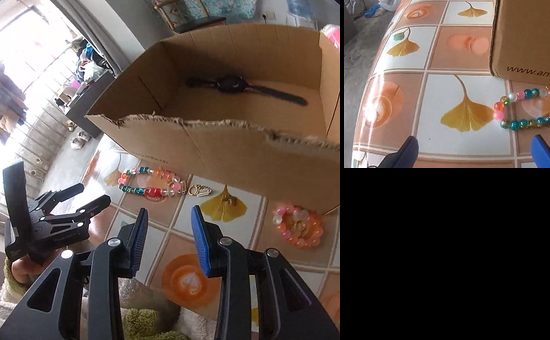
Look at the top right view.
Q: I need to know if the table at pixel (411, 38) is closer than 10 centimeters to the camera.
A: No.
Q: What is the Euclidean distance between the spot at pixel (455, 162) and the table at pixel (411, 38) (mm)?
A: 195 millimeters.
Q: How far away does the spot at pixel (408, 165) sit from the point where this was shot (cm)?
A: 8.9 centimeters.
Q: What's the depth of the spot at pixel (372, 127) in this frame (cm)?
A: 16.9 centimeters.
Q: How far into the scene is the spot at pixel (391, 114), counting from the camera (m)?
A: 0.174 meters.
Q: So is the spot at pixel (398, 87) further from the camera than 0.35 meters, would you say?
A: No.
